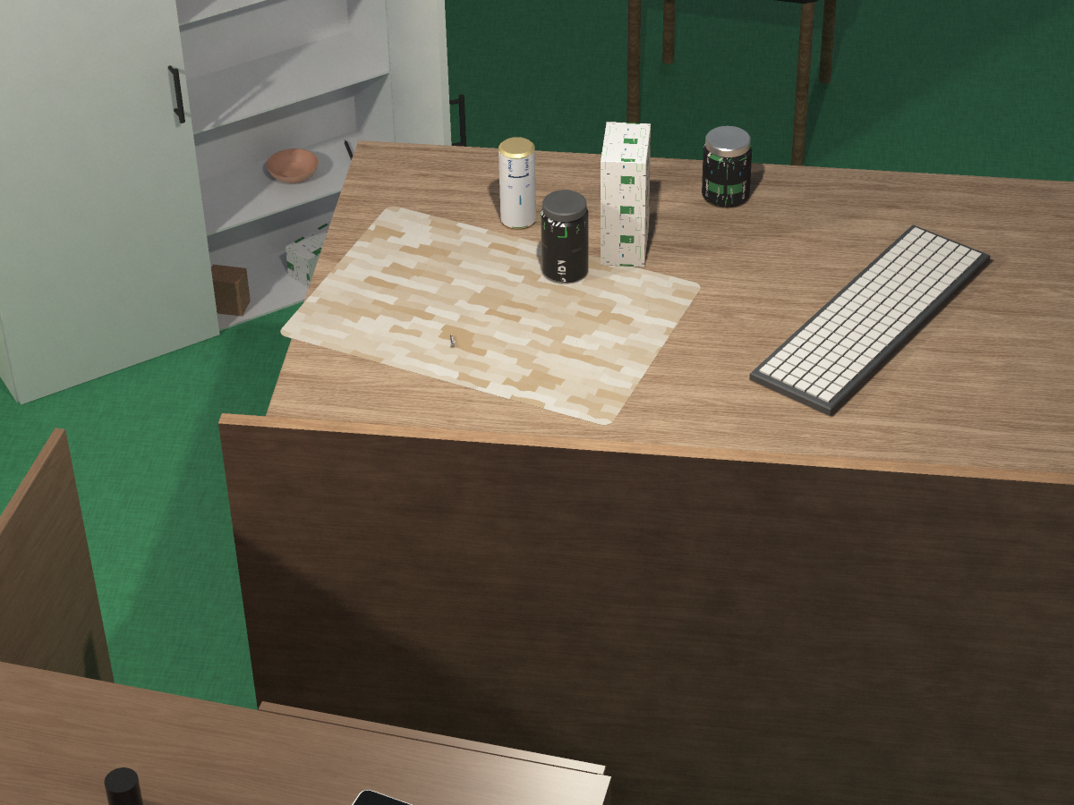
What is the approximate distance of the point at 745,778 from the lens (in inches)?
127.10

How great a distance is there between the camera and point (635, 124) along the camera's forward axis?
3341 millimetres

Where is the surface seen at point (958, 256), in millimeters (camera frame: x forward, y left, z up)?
(3364, -610, 212)

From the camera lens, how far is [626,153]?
10.778 feet

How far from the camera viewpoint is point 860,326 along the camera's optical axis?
3.242 m

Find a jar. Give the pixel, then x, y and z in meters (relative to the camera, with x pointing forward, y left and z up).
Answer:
[565, 236], at (3.299, -0.040, 0.236)

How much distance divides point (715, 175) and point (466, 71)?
86.93 inches

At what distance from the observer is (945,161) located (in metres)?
5.247

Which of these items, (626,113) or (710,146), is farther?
(626,113)

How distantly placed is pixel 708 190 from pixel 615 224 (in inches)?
8.48

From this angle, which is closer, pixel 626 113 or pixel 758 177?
pixel 758 177

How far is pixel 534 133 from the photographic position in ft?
17.590

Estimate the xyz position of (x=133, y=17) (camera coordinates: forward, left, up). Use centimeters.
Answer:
(426.8, 74.1, 70.8)

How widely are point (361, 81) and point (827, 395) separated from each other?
1.966 metres

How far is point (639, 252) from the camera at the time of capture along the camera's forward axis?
11.047 ft

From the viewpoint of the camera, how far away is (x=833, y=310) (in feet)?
10.727

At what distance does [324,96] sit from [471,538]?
2.047 metres

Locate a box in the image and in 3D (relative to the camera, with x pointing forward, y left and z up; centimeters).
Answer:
(625,194), at (330.4, -12.5, 29.6)

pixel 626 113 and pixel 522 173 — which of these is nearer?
pixel 522 173
